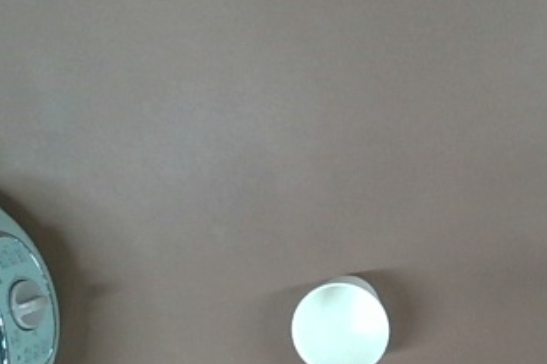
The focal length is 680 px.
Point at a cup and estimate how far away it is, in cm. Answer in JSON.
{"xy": [338, 326], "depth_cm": 54.4}
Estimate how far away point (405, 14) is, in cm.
57.3
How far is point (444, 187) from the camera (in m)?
0.598
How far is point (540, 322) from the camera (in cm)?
61.7
